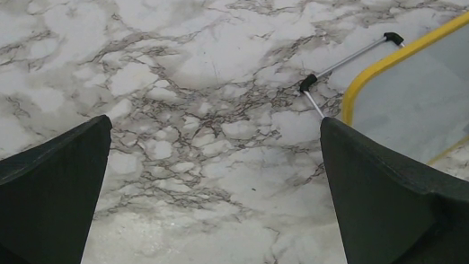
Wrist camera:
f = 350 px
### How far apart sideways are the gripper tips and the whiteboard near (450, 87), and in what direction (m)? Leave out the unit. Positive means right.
0.180

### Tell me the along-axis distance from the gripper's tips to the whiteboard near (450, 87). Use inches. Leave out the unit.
3.6

